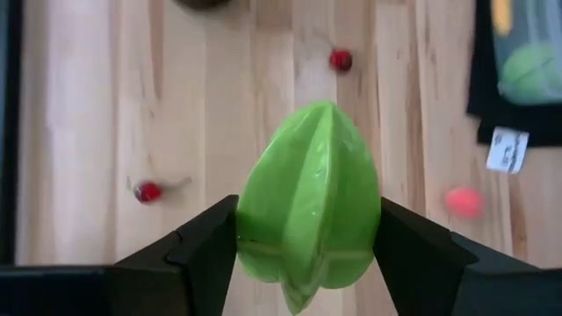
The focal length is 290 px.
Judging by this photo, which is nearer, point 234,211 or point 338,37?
point 234,211

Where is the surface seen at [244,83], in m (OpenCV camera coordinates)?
(-0.040, -0.080, 0.295)

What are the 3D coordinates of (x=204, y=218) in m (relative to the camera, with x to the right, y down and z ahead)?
(-0.023, 0.017, 0.083)

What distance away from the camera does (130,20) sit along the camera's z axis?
0.296 m

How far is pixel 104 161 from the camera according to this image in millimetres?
286

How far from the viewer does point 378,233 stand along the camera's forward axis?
9.5 cm

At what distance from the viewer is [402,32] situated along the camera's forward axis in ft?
0.994

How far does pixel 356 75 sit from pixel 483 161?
0.161 metres

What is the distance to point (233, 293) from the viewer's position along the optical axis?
0.281m

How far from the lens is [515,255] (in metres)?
0.291

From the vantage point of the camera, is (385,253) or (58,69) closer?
(385,253)

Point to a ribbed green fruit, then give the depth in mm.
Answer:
(309,197), 85 mm

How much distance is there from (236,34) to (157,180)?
0.171 metres

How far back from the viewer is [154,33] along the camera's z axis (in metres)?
0.295

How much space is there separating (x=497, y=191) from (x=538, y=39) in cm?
15.0

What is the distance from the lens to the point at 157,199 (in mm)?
285

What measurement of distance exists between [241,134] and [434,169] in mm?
203

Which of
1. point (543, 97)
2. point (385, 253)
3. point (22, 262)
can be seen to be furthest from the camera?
point (22, 262)
